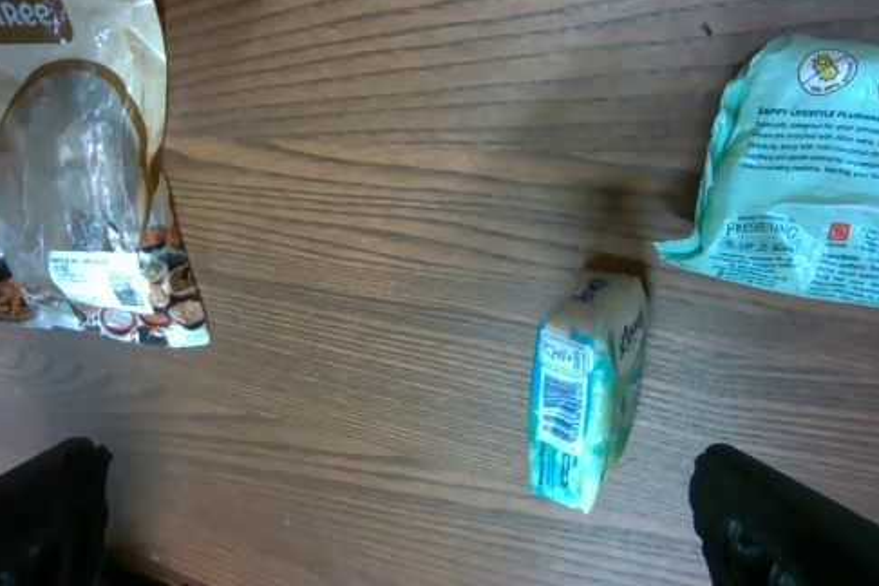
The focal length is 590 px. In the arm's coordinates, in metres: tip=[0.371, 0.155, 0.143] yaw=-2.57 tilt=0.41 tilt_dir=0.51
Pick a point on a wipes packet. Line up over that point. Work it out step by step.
Wipes packet: at (854, 170)
Spot straight below the gripper: (574, 209)
Offset right in the image ≈ 0.077 m
Offset up in the image ≈ 0.030 m
Image right, in the arm's axes = (cos(yaw), sin(yaw)) = (cos(-2.57), sin(-2.57)) = (-0.841, -0.541)
Image up, in the arm's axes = (-sin(yaw), cos(yaw)) = (0.541, -0.841)
Move = offset right × image right + offset up × image up = 0.077 × (-0.841, -0.541) + 0.030 × (0.541, -0.841) = (-0.049, -0.067) m
Target = tip + move = (0.371, 0.155) + (-0.049, -0.067) = (0.322, 0.088) m
Length of the move = √((-0.049)² + (-0.067)²) = 0.083 m
Lined up to begin with (within 0.02 m)? 0.083 ≥ 0.02, so no
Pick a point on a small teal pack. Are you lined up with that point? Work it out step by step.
Small teal pack: at (586, 386)
Spot straight below the gripper: (574, 209)
Offset right in the image ≈ 0.018 m
Offset up in the image ≈ -0.041 m
Image right, in the arm's axes = (cos(yaw), sin(yaw)) = (cos(-2.57), sin(-2.57)) = (-0.841, -0.541)
Image up, in the arm's axes = (-sin(yaw), cos(yaw)) = (0.541, -0.841)
Move = offset right × image right + offset up × image up = 0.018 × (-0.841, -0.541) + (-0.041) × (0.541, -0.841) = (-0.037, 0.025) m
Target = tip + move = (0.371, 0.155) + (-0.037, 0.025) = (0.334, 0.180) m
Length of the move = √((-0.037)² + 0.025²) = 0.045 m
Lined up (within 0.02 m)? 0.045 ≥ 0.02, so no
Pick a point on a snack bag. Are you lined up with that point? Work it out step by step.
Snack bag: at (69, 170)
Spot straight below the gripper: (574, 209)
Offset right in the image ≈ -0.249 m
Offset up in the image ≈ -0.008 m, ignoring height (the point only appears above the landing spot because of the viewpoint)
Image right, in the arm's axes = (cos(yaw), sin(yaw)) = (cos(-2.57), sin(-2.57)) = (-0.841, -0.541)
Image up, in the arm's axes = (-sin(yaw), cos(yaw)) = (0.541, -0.841)
Move = offset right × image right + offset up × image up = -0.249 × (-0.841, -0.541) + (-0.008) × (0.541, -0.841) = (0.205, 0.141) m
Target = tip + move = (0.371, 0.155) + (0.205, 0.141) = (0.576, 0.296) m
Length of the move = √(0.205² + 0.141²) = 0.249 m
Lined up (within 0.02 m)? 0.249 ≥ 0.02, so no
